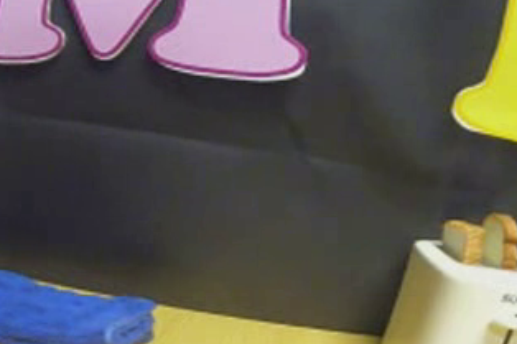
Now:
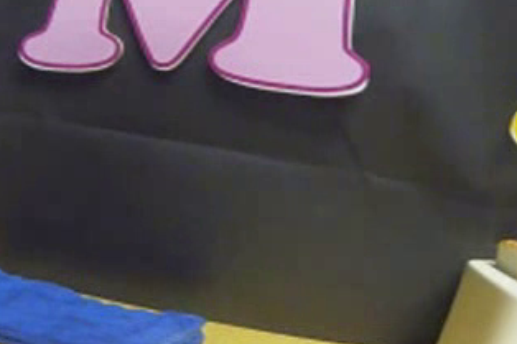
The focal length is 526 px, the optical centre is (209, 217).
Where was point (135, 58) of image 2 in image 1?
[77, 48]
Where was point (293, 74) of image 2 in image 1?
[232, 60]
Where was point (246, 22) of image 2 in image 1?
[185, 10]
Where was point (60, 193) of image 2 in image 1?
[9, 183]
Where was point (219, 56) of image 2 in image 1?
[159, 44]
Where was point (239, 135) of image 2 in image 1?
[180, 122]
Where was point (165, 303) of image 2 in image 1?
[116, 288]
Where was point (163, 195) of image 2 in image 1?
[109, 182]
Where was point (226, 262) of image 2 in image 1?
[172, 247]
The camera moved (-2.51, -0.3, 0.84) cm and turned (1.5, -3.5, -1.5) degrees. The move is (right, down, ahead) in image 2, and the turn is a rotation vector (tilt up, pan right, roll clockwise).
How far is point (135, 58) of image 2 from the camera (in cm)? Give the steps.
Match in image 1: (77, 48)
Lens distortion: too large to triangulate
Depth ≈ 54.7 cm
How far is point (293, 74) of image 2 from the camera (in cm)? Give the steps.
Match in image 1: (232, 60)
Lens distortion: too large to triangulate
Depth ≈ 50.7 cm
